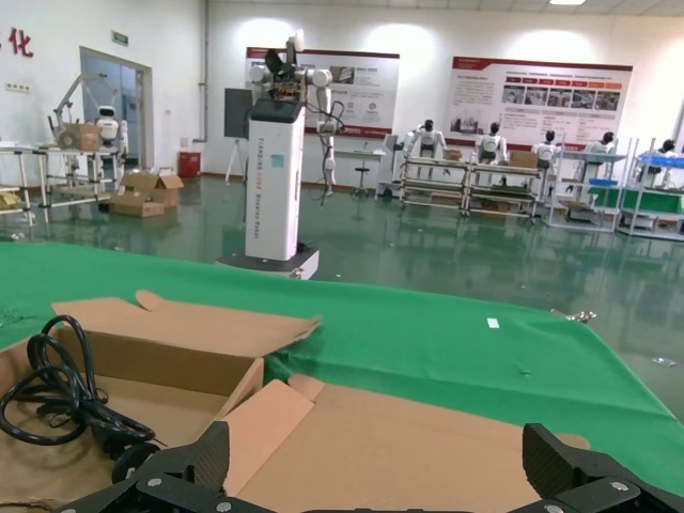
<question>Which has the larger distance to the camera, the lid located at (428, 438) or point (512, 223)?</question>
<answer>point (512, 223)</answer>
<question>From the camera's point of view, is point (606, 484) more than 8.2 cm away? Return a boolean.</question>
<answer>True</answer>
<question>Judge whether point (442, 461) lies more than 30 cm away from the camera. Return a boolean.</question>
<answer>True</answer>
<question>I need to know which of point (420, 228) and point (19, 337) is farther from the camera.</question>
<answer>point (420, 228)</answer>
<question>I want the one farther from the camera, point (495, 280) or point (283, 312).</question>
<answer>point (495, 280)</answer>
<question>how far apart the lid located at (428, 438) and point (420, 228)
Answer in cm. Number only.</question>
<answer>474</answer>
